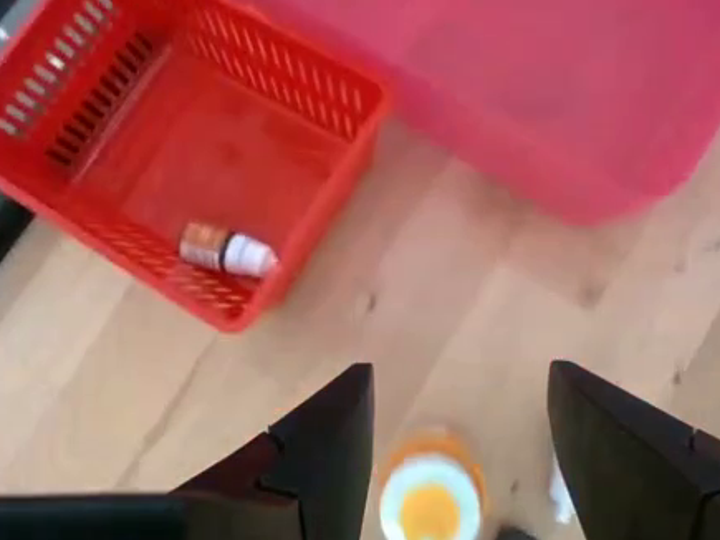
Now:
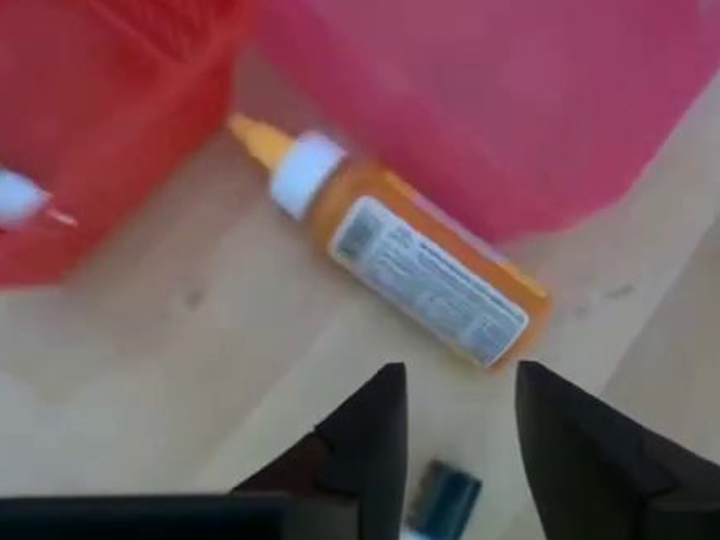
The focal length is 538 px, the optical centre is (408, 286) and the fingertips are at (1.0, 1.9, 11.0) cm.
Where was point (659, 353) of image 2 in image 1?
out of view
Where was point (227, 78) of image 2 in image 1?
[375, 141]
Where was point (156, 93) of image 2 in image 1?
[336, 166]
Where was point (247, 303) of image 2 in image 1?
[410, 301]
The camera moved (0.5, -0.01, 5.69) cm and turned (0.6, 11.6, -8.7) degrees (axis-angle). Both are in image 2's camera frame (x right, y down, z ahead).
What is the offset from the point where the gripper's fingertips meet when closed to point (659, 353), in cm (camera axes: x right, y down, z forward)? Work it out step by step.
Match in image 1: out of view, so can't triangulate
Estimated depth ~ 20.6 cm
Right of the camera = (x - centre x) * depth / focal length = (659 - 408) * 20.6 / 538 = 9.6 cm
Down from the camera = (y - centre y) * depth / focal length = (353 - 286) * 20.6 / 538 = 2.6 cm
Offset = (right, down, depth) - fingertips = (9.6, 2.6, 20.6) - (1.0, 1.9, 11.0) = (8.6, 0.7, 9.6) cm
Is that point where the fingertips would close? no
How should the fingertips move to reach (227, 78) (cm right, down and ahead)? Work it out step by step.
Match in image 1: (375, 141)
Lens distortion: small
Corrected for the turn = (375, 141) rotated by (-0.6, -11.6, 8.7) degrees = (286, 131)
Parallax in x = 286 - 227 = 59 px
Pixels from centre = 286 - 408 = -122 px
Depth = (focal length * move right - pixels from centre * move ahead) / parallax = (538 * 0.5 - (-122) * 5.69) / 59 = (269 - (-694.18)) / 59 = 963.18 / 59 = 16.3 cm
Right of the camera = (x - centre x) * depth / focal length = (227 - 408) * 16.3 / 538 = -5.5 cm
Down from the camera = (y - centre y) * depth / focal length = (78 - 286) * 16.3 / 538 = -6.3 cm
Offset = (right, down, depth) - fingertips = (-5.5, -6.3, 16.3) - (1.0, 1.9, 11.0) = (-6.5, -8.2, 5.3) cm
Is that point where the fingertips would close? no
